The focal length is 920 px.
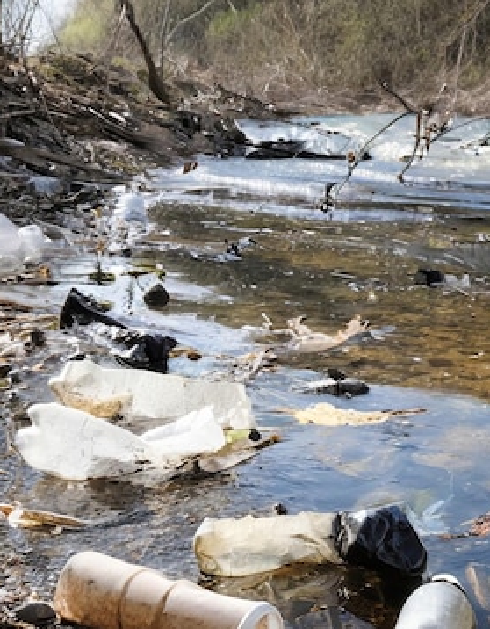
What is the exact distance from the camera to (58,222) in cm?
514

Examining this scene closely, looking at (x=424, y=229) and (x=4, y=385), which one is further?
(x=424, y=229)

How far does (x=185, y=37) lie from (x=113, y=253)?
2243 centimetres

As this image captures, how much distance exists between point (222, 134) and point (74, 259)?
20.5ft

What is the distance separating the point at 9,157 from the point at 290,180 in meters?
3.24

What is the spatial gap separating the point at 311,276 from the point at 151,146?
5.01 m

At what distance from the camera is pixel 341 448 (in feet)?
7.01

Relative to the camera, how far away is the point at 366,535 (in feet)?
5.14

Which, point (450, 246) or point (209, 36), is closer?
point (450, 246)

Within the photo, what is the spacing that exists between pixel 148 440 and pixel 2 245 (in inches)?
85.2

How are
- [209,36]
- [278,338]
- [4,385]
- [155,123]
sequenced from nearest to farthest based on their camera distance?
[4,385] < [278,338] < [155,123] < [209,36]

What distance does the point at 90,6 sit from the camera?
34.3ft

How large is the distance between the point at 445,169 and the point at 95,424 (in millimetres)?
8386

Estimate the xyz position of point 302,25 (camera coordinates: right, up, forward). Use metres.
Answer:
(1.77, 8.80, 27.58)

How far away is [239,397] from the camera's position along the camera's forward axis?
7.38 ft

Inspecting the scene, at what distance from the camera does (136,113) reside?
9.60 metres

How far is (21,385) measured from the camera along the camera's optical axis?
2461 millimetres

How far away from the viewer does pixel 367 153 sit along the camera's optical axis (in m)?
11.4

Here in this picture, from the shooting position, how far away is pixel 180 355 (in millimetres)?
2839

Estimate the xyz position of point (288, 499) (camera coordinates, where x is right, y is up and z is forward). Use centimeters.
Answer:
(9, -37, 185)

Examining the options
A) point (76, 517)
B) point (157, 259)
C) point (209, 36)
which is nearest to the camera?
point (76, 517)

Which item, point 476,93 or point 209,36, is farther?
point 209,36

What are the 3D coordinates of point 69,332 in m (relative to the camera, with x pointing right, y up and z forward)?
(-0.57, -0.06, 2.98)
